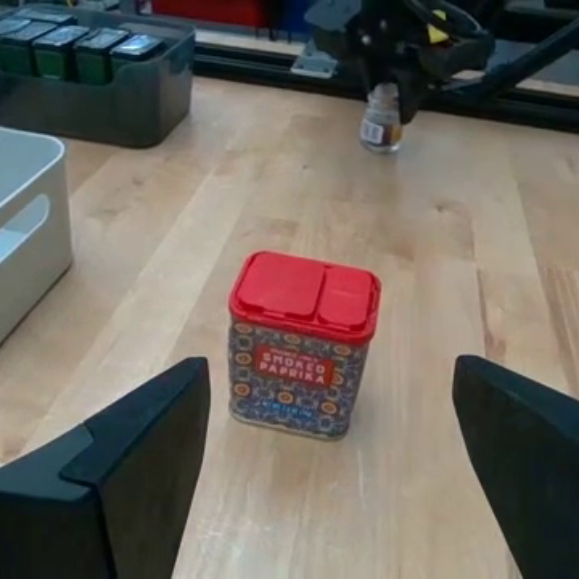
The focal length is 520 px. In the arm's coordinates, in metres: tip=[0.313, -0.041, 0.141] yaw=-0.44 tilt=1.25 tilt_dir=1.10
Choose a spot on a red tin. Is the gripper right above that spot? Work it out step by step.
Red tin: pixel (303, 341)
Spot straight below the gripper: below the image
Offset right in the image ≈ 0.008 m
Offset up in the image ≈ 0.092 m
Image right, in the arm's axes = (cos(yaw), sin(yaw)) = (cos(-0.44), sin(-0.44)) = (0.905, -0.426)
Image up, in the arm's axes = (-sin(yaw), cos(yaw)) = (0.426, 0.905)
Move = offset right × image right + offset up × image up = 0.008 × (0.905, -0.426) + 0.092 × (0.426, 0.905) = (0.046, 0.080) m
Target = tip + move = (0.313, -0.041) + (0.046, 0.080) = (0.359, 0.039) m
Distance to move = √(0.046² + 0.080²) = 0.092 m
Lined up (within 0.02 m)? 0.092 ≥ 0.02, so no
